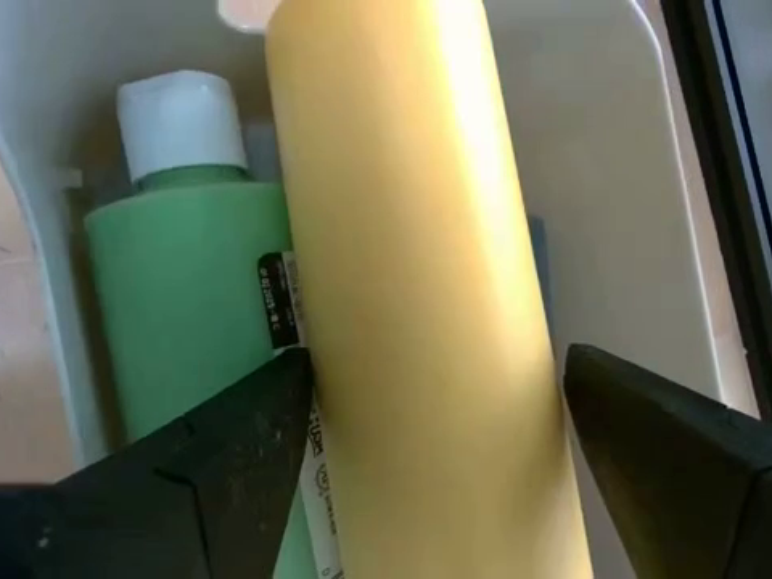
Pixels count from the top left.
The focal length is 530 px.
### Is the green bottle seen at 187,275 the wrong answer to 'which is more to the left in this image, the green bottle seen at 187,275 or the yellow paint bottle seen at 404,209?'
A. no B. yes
A

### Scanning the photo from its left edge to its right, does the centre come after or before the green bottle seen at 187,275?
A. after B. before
A

